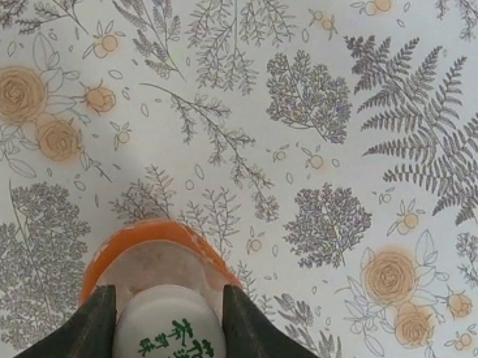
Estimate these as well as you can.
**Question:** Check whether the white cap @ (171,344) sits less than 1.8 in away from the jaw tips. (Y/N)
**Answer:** Y

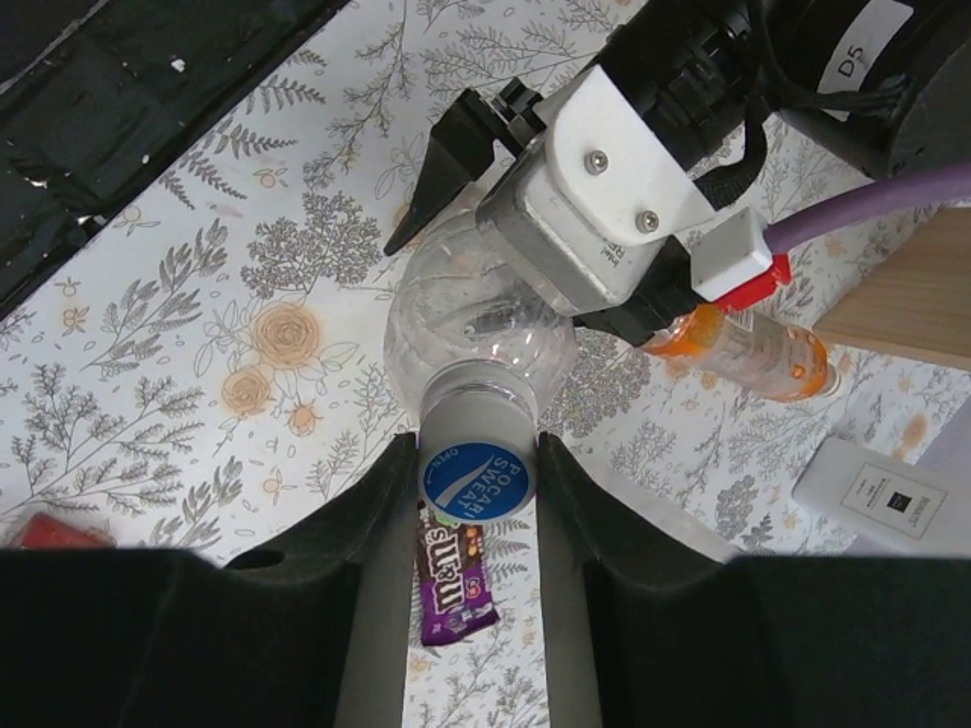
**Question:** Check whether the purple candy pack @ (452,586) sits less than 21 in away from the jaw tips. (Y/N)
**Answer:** Y

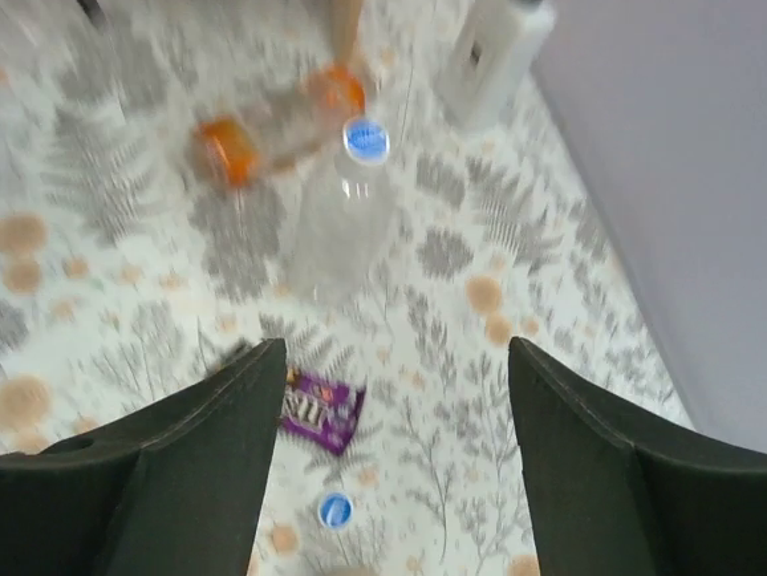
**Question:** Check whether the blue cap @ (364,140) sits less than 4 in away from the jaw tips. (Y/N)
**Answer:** N

